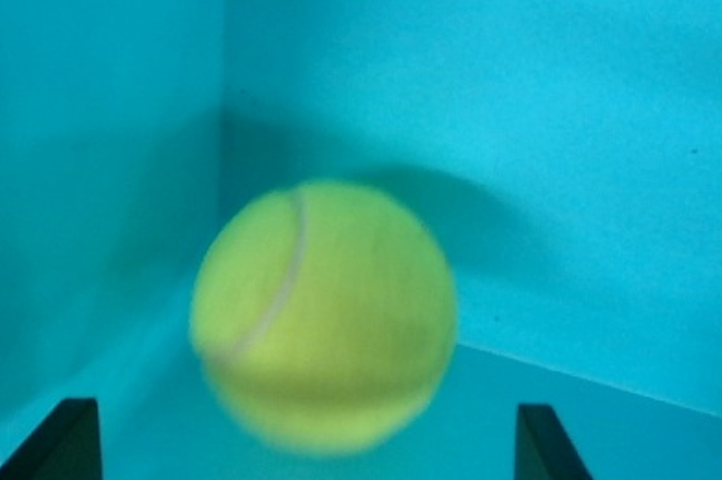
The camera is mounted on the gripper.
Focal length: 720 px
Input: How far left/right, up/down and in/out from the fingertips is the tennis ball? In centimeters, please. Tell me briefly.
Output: Roughly 0.3 cm right, 2.9 cm up and 0.7 cm forward.
